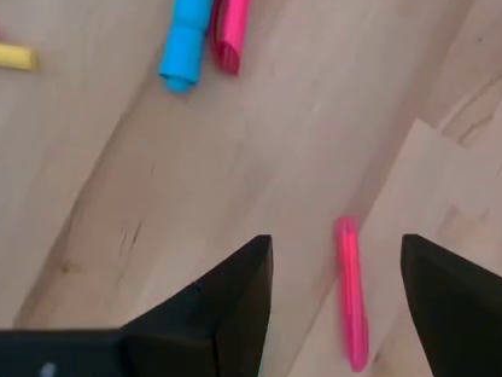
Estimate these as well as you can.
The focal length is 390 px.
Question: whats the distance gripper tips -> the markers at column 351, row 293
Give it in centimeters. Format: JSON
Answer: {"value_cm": 11.6}

